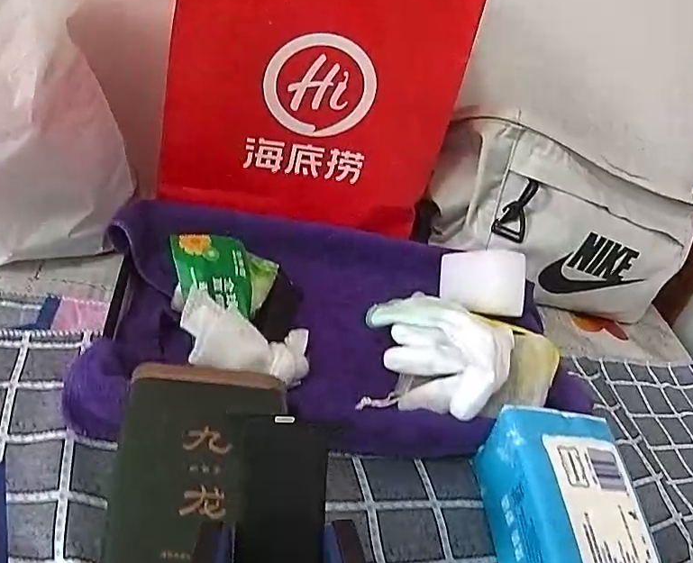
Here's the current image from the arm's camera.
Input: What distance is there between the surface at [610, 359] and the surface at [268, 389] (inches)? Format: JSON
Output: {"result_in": 15.8}
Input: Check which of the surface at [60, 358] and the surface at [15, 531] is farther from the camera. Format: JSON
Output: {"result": "surface at [60, 358]"}
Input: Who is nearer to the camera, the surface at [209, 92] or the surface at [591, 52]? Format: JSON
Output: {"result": "surface at [209, 92]"}
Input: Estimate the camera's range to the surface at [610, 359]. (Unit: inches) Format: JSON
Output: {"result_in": 20.5}
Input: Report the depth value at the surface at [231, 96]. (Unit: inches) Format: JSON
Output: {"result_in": 15.8}
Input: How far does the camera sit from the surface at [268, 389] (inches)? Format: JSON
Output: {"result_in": 10.6}
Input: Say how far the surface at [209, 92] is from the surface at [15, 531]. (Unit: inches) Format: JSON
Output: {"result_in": 12.9}
